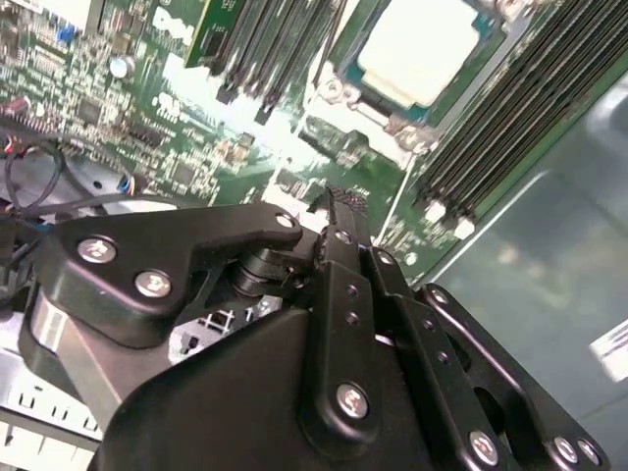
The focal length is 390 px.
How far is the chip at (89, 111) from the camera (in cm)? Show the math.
Real span: about 1.2 cm
Opposite edges: (78, 106), (99, 116)
Span in the image = sqrt((99 - 78)^2 + (116 - 106)^2) = 23 px
Distance from the camera = focal length * real span / span in the image = 390 * 1.2 / 23 = 20.3 cm
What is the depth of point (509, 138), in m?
0.200
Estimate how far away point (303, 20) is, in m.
0.177
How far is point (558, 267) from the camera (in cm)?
20.1
